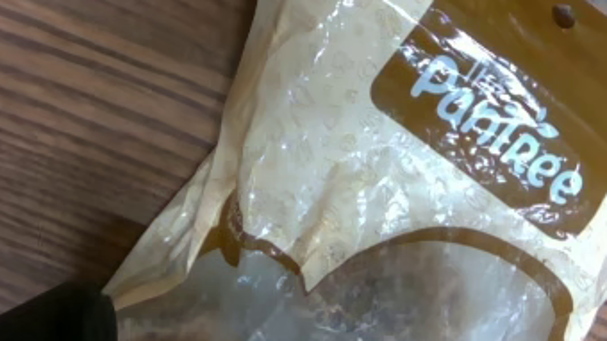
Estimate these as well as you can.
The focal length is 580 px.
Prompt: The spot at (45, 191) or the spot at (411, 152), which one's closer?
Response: The spot at (411, 152)

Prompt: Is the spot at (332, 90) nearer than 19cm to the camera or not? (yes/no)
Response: Yes

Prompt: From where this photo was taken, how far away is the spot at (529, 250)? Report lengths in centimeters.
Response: About 15.2cm

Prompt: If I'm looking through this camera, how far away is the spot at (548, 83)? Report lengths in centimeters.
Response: About 14.5cm

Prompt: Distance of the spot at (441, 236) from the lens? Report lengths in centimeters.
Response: About 15.1cm

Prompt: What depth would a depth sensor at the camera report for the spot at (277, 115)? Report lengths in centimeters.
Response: About 14.6cm

